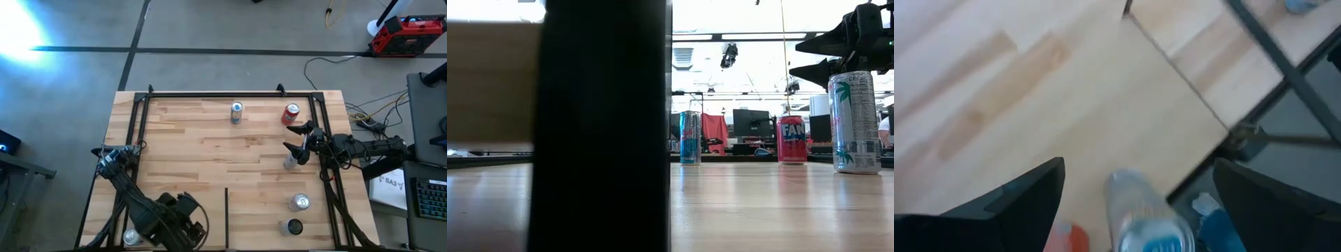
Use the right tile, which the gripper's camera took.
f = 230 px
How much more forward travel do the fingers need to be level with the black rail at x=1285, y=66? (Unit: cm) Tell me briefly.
The black rail at x=1285, y=66: 5.9 cm.
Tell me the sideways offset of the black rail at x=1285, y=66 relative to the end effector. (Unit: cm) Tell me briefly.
Estimate: 10.1 cm to the right.
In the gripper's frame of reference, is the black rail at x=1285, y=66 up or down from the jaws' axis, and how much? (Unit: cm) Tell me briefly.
About 4.3 cm up.
